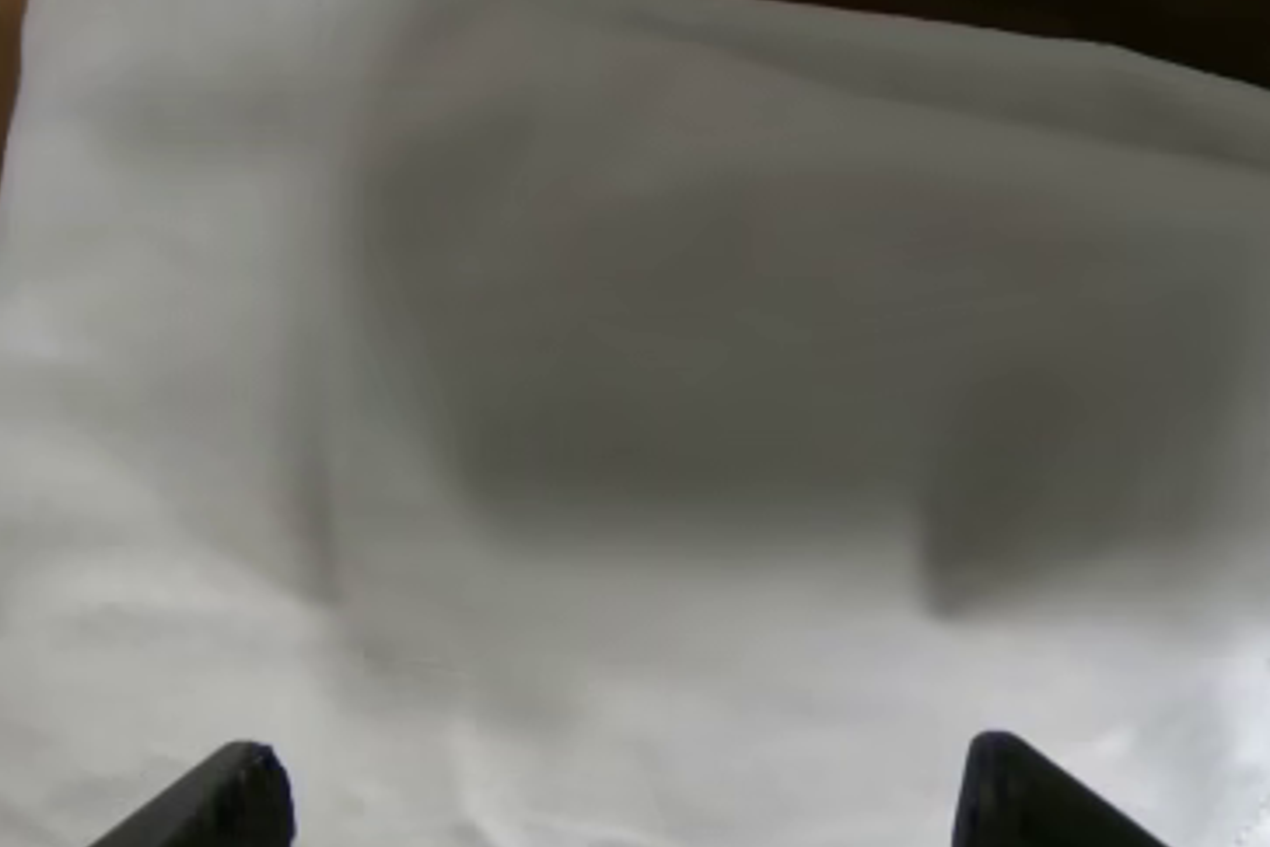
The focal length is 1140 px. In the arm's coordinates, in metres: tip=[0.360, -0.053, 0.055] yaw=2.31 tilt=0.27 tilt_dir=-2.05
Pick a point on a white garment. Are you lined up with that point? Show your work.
White garment: pixel (676, 397)
Where the gripper would land: (619, 625)
Offset right in the picture ≈ 0.006 m
Offset up in the picture ≈ 0.026 m
Picture right, in the arm's axes = (cos(yaw), sin(yaw)) = (cos(2.31), sin(2.31)) = (-0.674, 0.739)
Picture up, in the arm's axes = (-sin(yaw), cos(yaw)) = (-0.739, -0.674)
Move = offset right * picture right + offset up * picture up = 0.006 * (-0.674, 0.739) + 0.026 * (-0.739, -0.674) = (-0.023, -0.013) m
Goal = tip + move = (0.360, -0.053) + (-0.023, -0.013) = (0.337, -0.066) m
Length of the move = sqrt((-0.023)^2 + (-0.013)^2) = 0.026 m
Lined up (within 0.02 m)? 0.026 >= 0.02, so no
